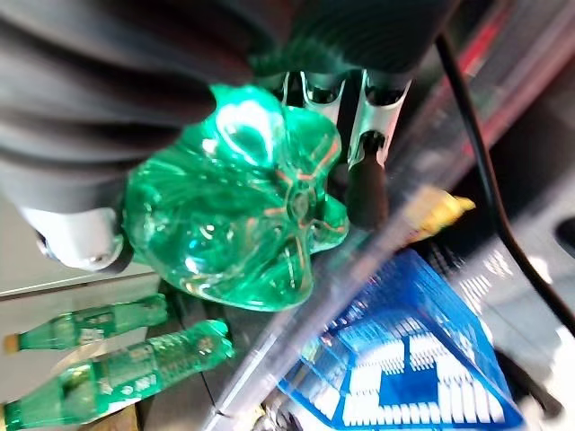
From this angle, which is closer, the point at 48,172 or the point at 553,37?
the point at 48,172

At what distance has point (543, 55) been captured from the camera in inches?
7.04

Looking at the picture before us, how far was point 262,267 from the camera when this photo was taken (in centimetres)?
10.5

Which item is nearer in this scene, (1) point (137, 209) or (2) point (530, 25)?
(1) point (137, 209)

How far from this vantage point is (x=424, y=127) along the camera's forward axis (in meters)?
0.225

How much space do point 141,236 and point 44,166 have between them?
43 millimetres

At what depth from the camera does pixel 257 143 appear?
0.315ft

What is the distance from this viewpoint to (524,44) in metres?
0.181

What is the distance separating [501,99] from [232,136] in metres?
0.210

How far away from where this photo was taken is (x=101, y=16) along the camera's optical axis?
1.46 inches

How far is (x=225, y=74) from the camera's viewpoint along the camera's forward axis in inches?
2.20

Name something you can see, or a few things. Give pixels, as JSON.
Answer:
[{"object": "green bottle", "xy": [234, 206]}]

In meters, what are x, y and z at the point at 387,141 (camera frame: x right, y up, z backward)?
(0.055, 0.043, -0.138)

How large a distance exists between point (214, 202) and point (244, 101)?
1.36 inches

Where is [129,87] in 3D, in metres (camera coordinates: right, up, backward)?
(-0.024, 0.024, -0.047)

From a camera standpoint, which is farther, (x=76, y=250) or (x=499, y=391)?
(x=499, y=391)

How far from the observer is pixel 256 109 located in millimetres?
93
